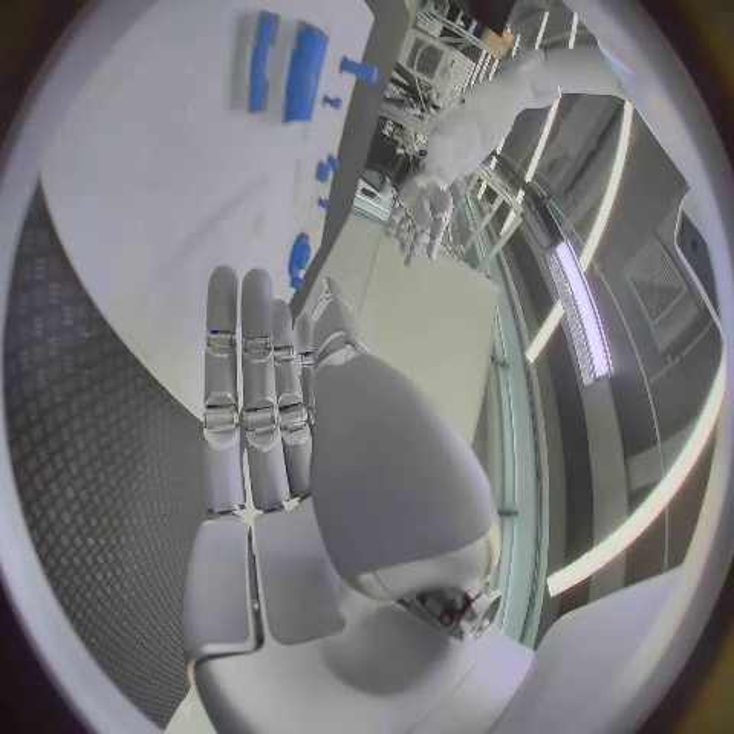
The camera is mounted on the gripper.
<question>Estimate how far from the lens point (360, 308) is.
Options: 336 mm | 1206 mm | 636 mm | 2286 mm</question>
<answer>1206 mm</answer>
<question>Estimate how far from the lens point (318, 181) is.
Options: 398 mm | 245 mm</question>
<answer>245 mm</answer>
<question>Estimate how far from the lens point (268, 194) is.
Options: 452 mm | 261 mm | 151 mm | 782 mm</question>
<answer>151 mm</answer>
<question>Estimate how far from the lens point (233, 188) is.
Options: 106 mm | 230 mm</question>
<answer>106 mm</answer>
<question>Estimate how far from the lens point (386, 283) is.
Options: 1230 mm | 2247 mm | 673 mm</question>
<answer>1230 mm</answer>
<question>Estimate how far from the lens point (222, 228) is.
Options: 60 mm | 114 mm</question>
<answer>114 mm</answer>
